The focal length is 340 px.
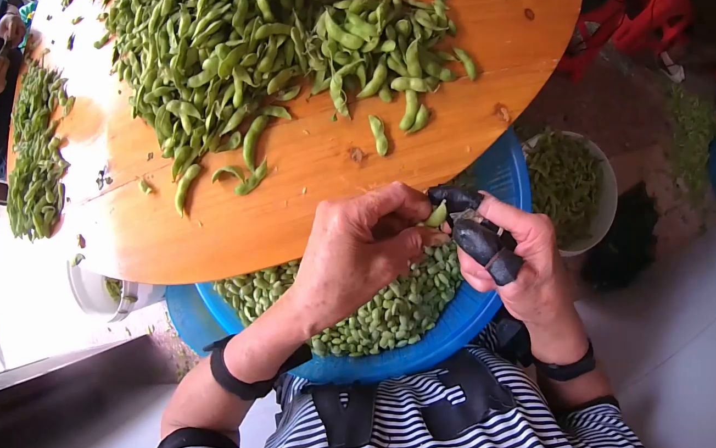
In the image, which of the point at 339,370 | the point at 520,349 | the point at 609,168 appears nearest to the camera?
the point at 520,349

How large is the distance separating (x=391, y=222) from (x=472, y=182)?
0.733ft

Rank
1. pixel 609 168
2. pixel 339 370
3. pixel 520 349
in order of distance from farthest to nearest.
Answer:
1. pixel 609 168
2. pixel 339 370
3. pixel 520 349

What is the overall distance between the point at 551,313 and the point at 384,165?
0.203 m

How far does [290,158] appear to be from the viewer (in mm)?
328

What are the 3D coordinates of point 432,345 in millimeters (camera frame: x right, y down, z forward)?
(84, 142, 368)

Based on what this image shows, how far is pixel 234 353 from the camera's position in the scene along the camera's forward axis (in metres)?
0.254

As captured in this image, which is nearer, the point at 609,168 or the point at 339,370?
the point at 339,370

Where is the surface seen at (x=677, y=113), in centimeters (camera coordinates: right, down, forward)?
(156.4, -50.1, 101.6)

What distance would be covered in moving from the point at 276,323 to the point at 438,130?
0.762 ft

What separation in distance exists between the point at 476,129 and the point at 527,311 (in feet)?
0.618

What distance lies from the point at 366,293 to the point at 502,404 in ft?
0.490

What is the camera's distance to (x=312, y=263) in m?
0.235

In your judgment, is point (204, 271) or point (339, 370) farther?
point (339, 370)

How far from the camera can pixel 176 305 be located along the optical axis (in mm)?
923

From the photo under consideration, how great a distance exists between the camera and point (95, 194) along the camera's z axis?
1.118ft

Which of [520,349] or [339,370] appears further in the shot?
[339,370]

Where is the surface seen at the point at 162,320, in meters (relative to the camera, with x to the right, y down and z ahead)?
(-0.766, 0.389, 1.120)

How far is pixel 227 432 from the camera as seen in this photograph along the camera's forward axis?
0.929 ft

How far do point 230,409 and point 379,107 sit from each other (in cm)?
33.2

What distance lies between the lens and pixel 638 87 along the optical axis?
41.52 inches

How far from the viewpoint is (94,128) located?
1.134 ft

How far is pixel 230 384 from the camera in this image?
0.263 m
